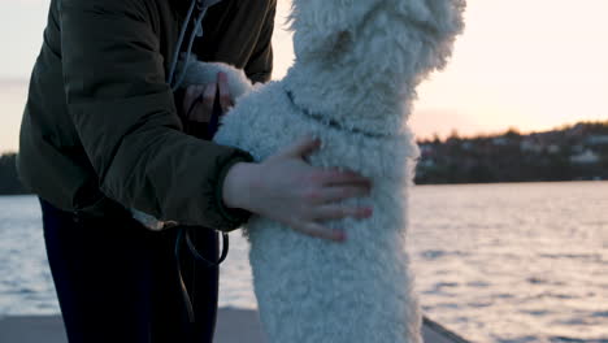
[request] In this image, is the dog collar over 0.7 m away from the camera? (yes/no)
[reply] Yes
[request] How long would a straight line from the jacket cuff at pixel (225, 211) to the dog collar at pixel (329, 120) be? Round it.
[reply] 0.17 m
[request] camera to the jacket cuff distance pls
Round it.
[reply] 1.19 m
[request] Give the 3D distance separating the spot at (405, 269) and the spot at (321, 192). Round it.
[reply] 0.16 m
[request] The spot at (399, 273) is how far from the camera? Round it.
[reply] 1.19 m
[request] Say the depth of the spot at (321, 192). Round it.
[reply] 1.15 m
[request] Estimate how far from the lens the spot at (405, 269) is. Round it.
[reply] 1.21 m
